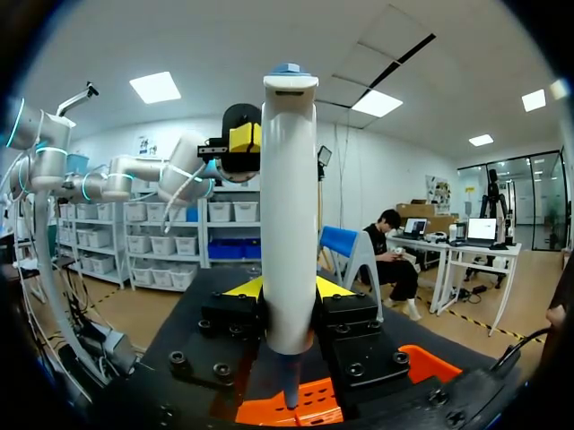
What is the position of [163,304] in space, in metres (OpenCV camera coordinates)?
(-1.488, 1.114, 1.640)

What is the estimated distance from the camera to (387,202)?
128.82 inches

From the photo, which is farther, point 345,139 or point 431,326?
point 345,139

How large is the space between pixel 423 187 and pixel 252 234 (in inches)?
150.01

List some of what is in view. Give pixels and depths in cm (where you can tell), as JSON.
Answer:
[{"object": "white pipette", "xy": [289, 205], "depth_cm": 7.6}, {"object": "orange bin", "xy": [422, 363]}]

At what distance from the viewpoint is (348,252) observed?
1.470 ft

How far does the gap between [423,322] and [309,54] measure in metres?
2.896

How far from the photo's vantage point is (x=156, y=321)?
4.186 ft

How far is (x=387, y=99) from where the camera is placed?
6.879ft

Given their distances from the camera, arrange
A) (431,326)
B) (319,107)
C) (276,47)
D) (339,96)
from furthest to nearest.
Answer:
1. (319,107)
2. (339,96)
3. (276,47)
4. (431,326)

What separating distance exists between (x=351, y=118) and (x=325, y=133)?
1.754 feet

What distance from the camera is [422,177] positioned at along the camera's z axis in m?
3.568

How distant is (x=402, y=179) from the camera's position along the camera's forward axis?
3400 mm

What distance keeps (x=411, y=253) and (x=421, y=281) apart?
2.771ft

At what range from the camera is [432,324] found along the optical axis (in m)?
1.156

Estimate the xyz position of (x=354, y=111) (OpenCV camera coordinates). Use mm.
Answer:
(1011, -1546, 2595)

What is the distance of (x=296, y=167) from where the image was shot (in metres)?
0.075

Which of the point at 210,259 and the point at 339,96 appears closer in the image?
the point at 210,259
